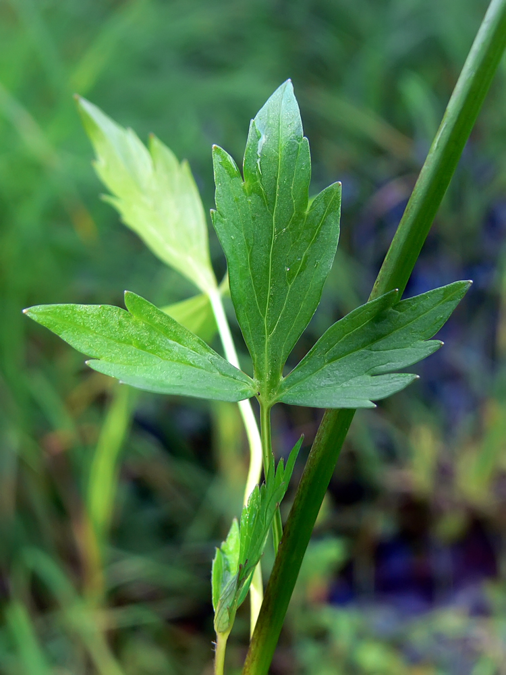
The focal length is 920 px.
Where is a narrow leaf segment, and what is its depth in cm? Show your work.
Location: (274, 234)
Endpoints: (272, 391), (274, 94)
Size in pixels = √((274 − 272)² + (391 − 94)²) = 297 px
Physical size ≈ 4.3 cm
Distance from the camera = focal length × physical size / size in pixels = 920 × 4.3 / 297 = 13.3 cm
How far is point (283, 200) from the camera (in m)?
0.132
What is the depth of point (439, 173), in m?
0.118
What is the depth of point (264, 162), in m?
0.133
